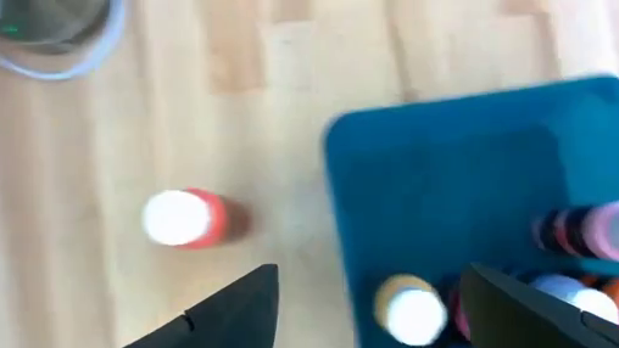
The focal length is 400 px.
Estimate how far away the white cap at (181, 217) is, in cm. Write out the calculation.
True size ≈ 3.2 cm
Endpoints: (143, 217), (211, 217)
Size in the image = 211 − 143 = 68 px
Distance from the camera = focal length × true size ÷ size in the image = 400 × 3.2 ÷ 68 = 18.8 cm
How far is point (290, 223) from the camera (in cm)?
29.2
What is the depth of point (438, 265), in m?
0.29
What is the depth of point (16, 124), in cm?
29.3
